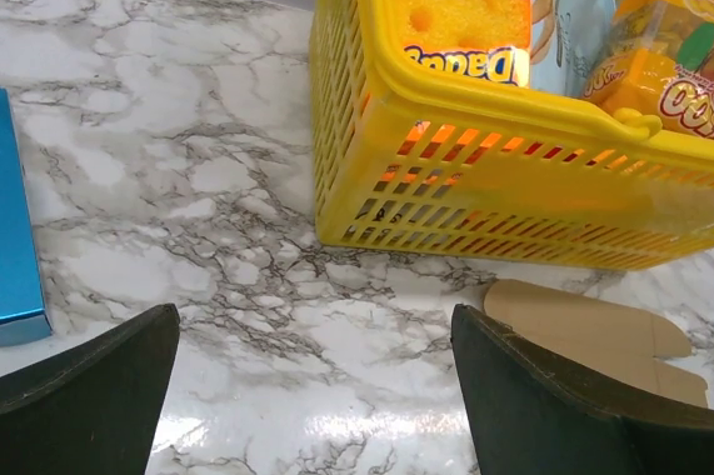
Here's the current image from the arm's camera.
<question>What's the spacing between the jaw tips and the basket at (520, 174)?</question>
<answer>Approx. 229 mm</answer>
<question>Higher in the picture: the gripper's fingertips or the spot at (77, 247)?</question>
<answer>The spot at (77, 247)</answer>
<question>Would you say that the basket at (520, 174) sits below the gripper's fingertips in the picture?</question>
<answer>No</answer>
